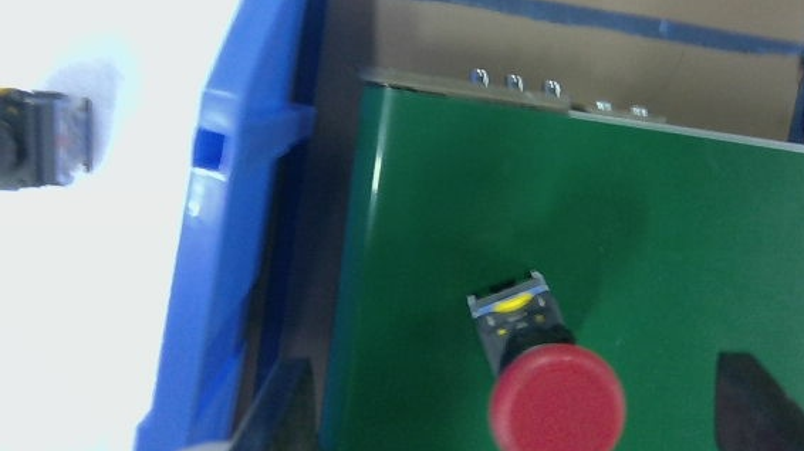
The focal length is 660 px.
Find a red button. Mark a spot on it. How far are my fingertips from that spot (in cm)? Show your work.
Where the fingertips would meet: at (509, 373), depth ≈ 16.0 cm
Red button: at (557, 404), depth ≈ 19.9 cm
Ahead = object depth - fingertip depth = 19.9 - 16.0 = 3.9 cm
Right of the fingertips ≈ 1.7 cm
Down from the fingertips ≈ 2.3 cm
Straight-line distance = √(ahead² + right² + down²) = √(3.9² + 1.7² + 2.3²) = 4.8 cm
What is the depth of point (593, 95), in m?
0.323
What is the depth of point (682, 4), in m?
0.321
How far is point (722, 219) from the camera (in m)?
0.259
